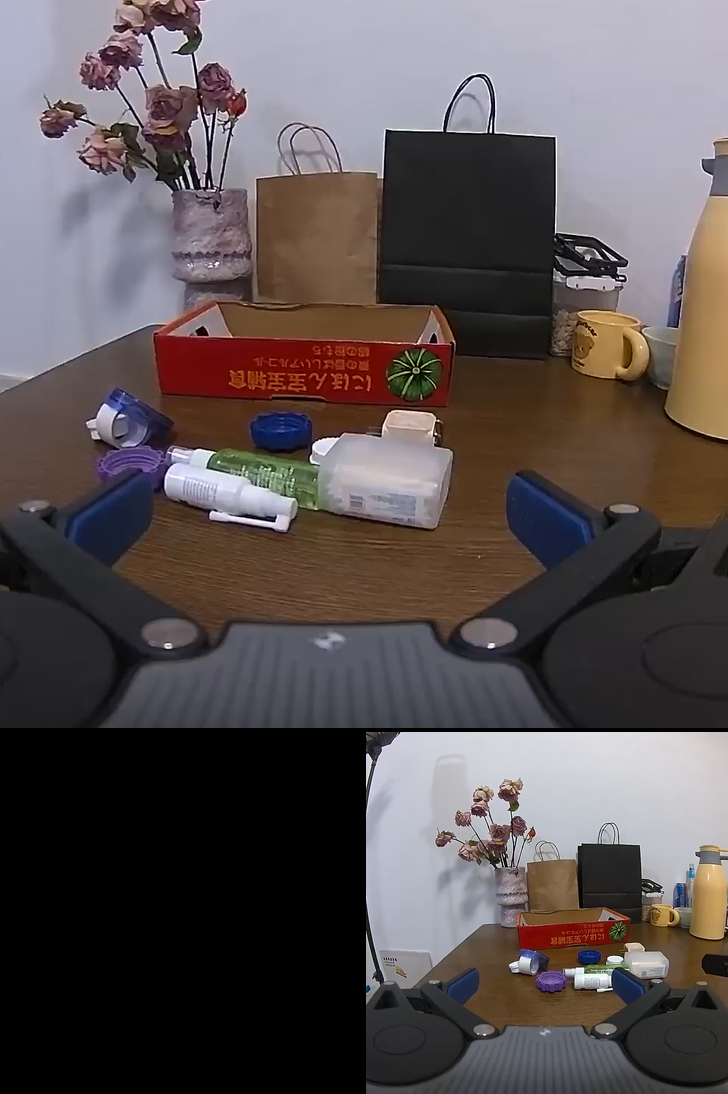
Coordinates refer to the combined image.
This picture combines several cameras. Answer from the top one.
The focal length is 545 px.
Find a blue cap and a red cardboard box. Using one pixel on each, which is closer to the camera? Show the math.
Blue cap: at (281, 430), depth ≈ 48.3 cm
Red cardboard box: at (305, 367), depth ≈ 57.4 cm
Comparison: 48.3 < 57.4
Closer to the camera: blue cap
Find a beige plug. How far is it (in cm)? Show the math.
Pixel: (409, 425)
Edge pixels: (384, 421), (436, 429)
Apparent size = √((436 − 384)² + (429 − 421)²) = 53 px
Real size ≈ 4.4 cm
Depth = focal length × real size / apparent size = 545 × 4.4 / 53 = 45.2 cm
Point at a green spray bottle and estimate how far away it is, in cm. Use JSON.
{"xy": [265, 468], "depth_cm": 37.7}
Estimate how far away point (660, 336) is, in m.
0.655
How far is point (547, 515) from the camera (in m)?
0.105
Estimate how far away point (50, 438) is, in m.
0.474
